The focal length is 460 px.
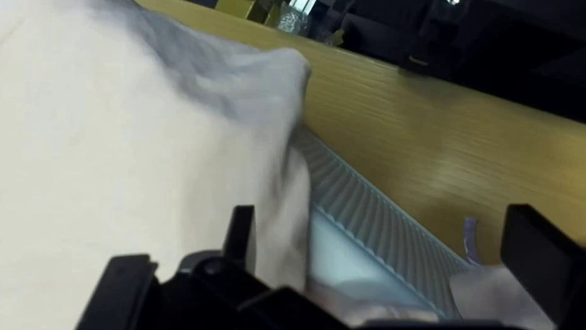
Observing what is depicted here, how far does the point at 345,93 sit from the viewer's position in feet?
1.209

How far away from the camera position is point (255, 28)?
0.379 m

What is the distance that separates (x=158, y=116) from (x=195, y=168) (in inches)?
1.26

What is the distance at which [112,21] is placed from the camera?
0.231 metres

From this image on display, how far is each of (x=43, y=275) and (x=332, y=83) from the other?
24.4cm

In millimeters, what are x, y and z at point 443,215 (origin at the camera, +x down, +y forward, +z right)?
(40, 360, 120)

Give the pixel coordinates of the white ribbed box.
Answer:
[375, 213]

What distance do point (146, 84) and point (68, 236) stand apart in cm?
8.2

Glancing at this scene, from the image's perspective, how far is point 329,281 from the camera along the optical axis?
21.6cm

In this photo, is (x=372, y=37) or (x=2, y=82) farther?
(x=372, y=37)

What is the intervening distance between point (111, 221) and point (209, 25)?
226mm

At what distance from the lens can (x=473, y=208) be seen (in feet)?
1.168

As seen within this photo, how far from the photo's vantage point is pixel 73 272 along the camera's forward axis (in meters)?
0.218

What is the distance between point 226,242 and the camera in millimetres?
129

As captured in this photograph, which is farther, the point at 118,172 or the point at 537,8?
the point at 537,8

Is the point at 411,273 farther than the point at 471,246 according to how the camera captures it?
No

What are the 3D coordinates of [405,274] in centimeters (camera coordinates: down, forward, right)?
(5.3, 21.7, 5.4)

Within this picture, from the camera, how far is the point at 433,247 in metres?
0.317
